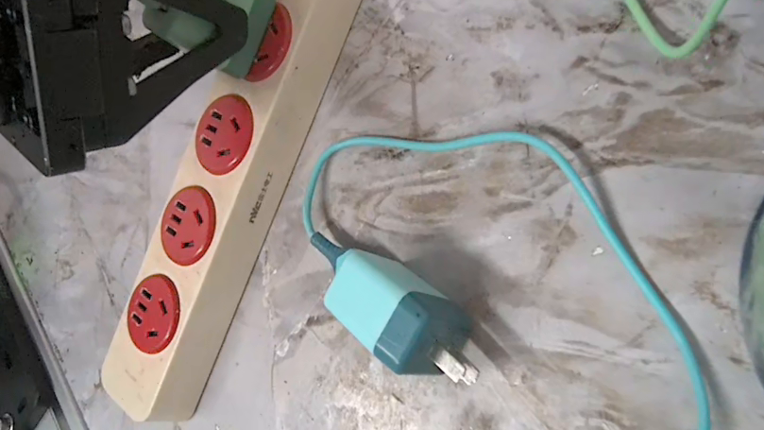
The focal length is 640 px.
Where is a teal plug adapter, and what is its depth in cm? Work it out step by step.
Position in the image: (395, 313)
Edge pixels: (334, 269), (476, 377)
Size in pixels = √((476 - 334)² + (377 - 269)²) = 178 px
Physical size ≈ 6.4 cm
Distance = focal length × physical size / size in pixels = 640 × 6.4 / 178 = 23.0 cm
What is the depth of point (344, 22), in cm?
30.4
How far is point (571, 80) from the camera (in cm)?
24.5
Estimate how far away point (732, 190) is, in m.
0.21
